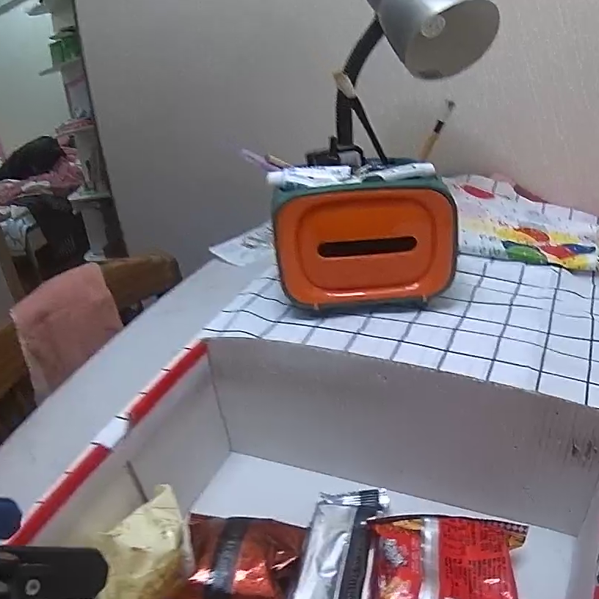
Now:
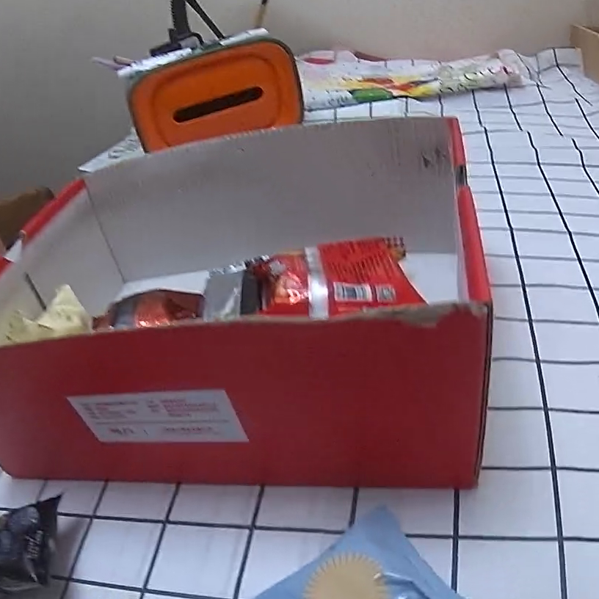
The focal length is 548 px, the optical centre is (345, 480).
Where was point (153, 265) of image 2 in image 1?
[267, 448]
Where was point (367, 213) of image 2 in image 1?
[498, 478]
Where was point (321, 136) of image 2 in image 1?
[474, 391]
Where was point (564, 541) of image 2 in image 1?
out of view
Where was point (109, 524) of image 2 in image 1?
out of view
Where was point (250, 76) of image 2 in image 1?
[407, 222]
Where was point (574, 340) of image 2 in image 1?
out of view
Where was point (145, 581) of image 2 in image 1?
out of view
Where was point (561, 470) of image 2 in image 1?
out of view
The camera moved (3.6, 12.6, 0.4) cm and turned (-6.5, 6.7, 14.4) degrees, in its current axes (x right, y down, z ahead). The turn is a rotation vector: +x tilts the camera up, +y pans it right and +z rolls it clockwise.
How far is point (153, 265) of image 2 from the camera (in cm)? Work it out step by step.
Same point in image 1: (267, 448)
Lens distortion: too large to triangulate
Depth by eye ~ 40.1 cm
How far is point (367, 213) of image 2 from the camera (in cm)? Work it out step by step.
Same point in image 1: (498, 478)
Lens distortion: too large to triangulate
Depth by eye ~ 35.0 cm
